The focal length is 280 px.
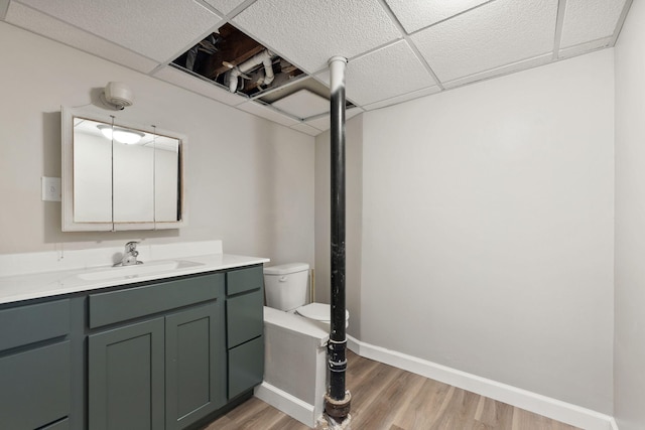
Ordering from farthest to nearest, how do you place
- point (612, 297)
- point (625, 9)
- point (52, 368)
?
point (612, 297) → point (625, 9) → point (52, 368)

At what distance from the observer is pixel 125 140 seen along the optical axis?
1735 millimetres

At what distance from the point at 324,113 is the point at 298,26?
114cm

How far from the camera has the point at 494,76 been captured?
76.1 inches

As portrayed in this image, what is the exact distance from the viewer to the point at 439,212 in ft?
7.16

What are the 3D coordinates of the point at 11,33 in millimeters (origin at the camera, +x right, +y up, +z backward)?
(-1557, 908, -1408)

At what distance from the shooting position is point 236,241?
239 centimetres

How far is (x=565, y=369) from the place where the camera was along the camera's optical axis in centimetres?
172

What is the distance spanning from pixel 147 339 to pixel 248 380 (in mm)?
752

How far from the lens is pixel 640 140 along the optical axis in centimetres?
122

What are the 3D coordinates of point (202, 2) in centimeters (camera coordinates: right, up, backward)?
(-55, 97, -129)

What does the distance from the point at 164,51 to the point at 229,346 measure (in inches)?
70.6

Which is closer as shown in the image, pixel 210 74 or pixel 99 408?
pixel 99 408

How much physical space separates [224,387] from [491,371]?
1.79m

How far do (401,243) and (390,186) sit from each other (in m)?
0.49

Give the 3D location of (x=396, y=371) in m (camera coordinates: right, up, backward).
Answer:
(0.60, -1.27, -2.28)

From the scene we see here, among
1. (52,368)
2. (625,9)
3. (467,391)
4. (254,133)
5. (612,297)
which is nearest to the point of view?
(52,368)

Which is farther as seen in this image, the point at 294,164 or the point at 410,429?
the point at 294,164

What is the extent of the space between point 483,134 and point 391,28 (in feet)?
3.40

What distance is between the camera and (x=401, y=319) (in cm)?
235

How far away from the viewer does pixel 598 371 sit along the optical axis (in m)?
1.63

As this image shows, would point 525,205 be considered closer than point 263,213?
Yes

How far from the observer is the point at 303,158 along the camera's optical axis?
3.05m
